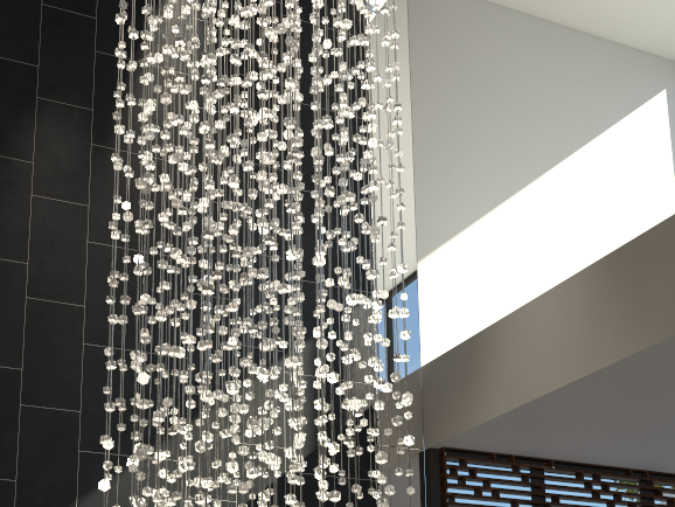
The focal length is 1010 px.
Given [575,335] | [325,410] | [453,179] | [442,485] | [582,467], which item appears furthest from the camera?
[453,179]

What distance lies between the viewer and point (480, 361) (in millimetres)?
5363

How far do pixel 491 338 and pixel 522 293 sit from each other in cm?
121

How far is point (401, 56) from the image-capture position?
677 cm

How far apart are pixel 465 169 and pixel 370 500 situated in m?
2.29

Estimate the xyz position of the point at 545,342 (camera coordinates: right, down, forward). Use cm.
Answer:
(99, 43, 490)

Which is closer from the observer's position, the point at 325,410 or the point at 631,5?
the point at 325,410

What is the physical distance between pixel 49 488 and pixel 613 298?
2728 millimetres

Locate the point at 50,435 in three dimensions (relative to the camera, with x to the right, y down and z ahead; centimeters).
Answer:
(-139, 86, 476)

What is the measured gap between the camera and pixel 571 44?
7.53 m

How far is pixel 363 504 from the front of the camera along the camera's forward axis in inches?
211

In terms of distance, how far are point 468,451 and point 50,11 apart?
3300 mm

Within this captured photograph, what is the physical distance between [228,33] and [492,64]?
2.36 meters

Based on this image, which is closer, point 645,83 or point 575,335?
point 575,335

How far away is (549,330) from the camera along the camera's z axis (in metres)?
4.90

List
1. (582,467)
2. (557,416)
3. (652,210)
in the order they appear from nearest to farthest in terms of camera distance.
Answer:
(557,416)
(582,467)
(652,210)

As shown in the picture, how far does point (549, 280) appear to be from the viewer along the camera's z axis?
6609 mm

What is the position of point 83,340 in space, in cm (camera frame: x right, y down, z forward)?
(-128, 43, 504)

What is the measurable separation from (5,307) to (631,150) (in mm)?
4491

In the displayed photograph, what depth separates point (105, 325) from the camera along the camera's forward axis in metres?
5.13

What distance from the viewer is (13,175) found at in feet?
17.2

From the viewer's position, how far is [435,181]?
6.50 metres

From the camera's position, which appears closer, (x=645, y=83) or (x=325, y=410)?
(x=325, y=410)
